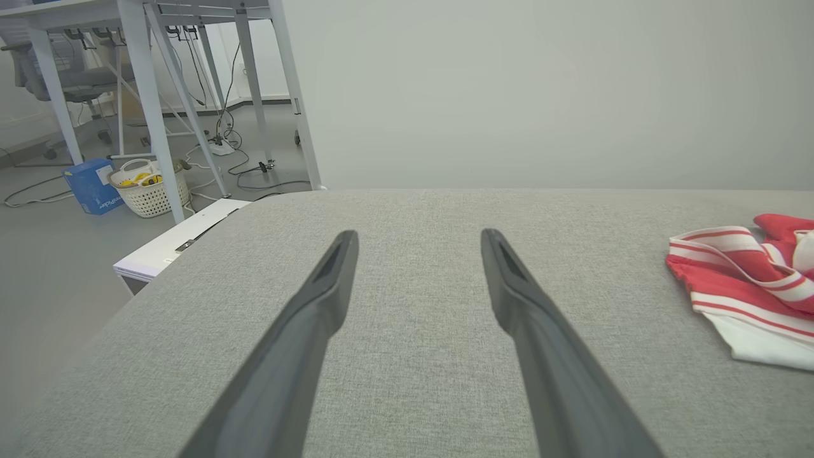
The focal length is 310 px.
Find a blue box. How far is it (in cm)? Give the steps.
Position in the image: (86, 175)
Edges: (85, 162), (105, 212)
Size in pixels = √((105 - 85)² + (212 - 162)²) = 54 px
Real size ≈ 21.2 cm
Distance = focal length × real size / size in pixels = 310 × 21.2 / 54 = 121.7 cm
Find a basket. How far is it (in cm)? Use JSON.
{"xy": [145, 199], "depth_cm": 115.4}
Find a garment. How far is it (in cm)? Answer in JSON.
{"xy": [747, 277], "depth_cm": 24.1}
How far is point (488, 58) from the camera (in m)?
0.568
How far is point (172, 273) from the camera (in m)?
0.351
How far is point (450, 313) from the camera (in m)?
0.259
